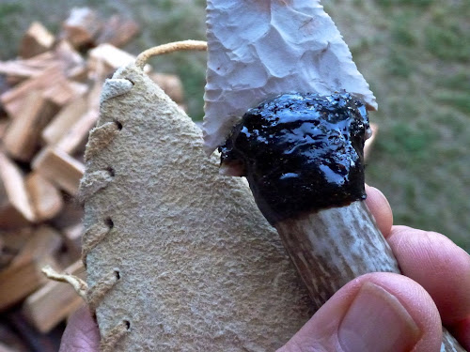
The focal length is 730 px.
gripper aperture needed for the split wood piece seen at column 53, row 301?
0.10 m.
